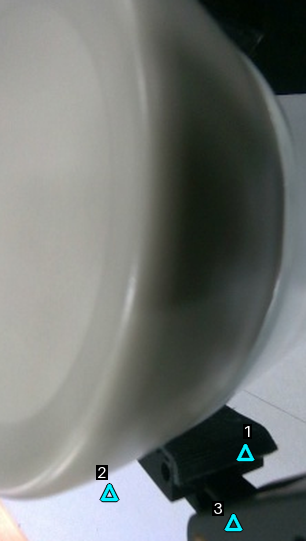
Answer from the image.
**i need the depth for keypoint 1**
3.0 in

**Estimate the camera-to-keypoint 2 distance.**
11.2 in

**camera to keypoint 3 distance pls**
2.4 in

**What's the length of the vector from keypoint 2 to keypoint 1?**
10.8 in

